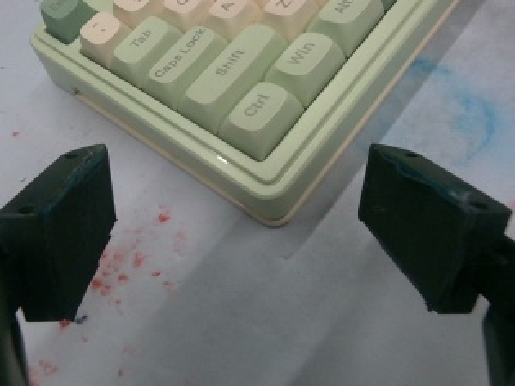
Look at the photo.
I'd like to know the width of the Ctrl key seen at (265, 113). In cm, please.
The width of the Ctrl key seen at (265, 113) is 2.2cm.
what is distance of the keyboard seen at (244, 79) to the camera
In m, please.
In camera coordinates, the keyboard seen at (244, 79) has a depth of 0.115m.
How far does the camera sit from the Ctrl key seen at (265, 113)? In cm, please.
Along the camera's viewing axis, the Ctrl key seen at (265, 113) is 10.5cm out.
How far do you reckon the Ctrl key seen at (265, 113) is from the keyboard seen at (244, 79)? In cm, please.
The distance of the Ctrl key seen at (265, 113) from the keyboard seen at (244, 79) is about 1.7cm.
